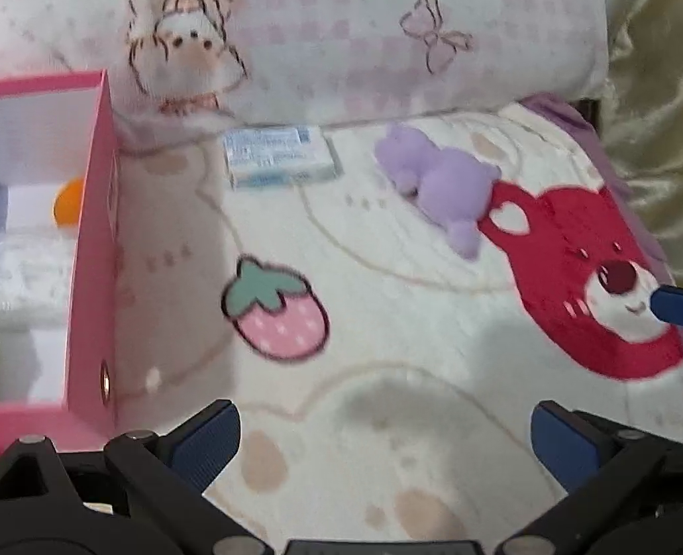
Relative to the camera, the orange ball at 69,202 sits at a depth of 29.9 centimeters.
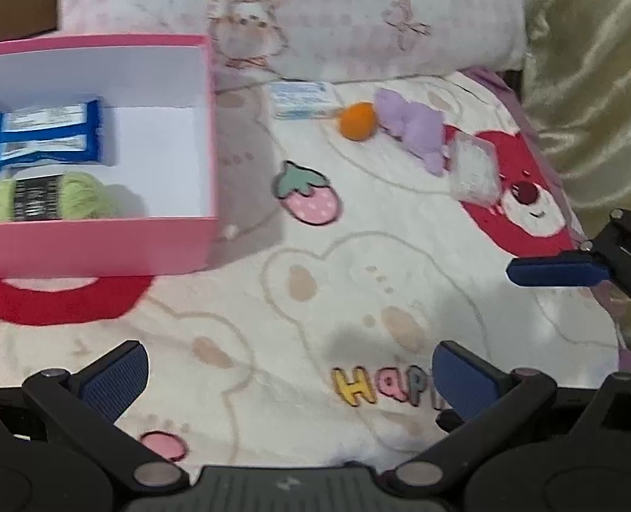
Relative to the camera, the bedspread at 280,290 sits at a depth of 41.1 centimeters.
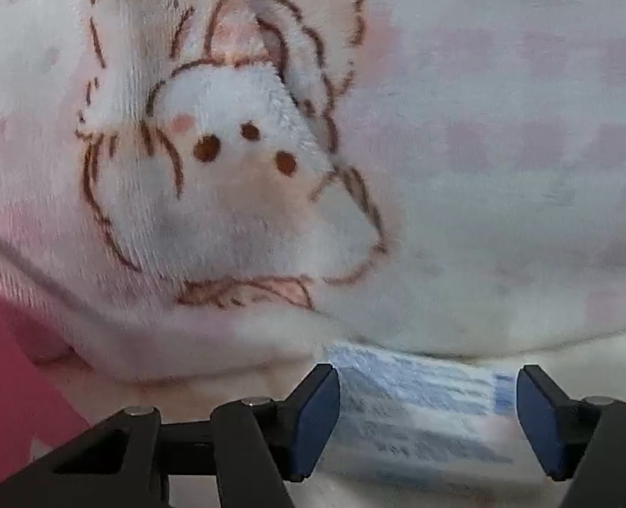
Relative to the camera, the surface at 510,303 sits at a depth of 18.4 centimeters.
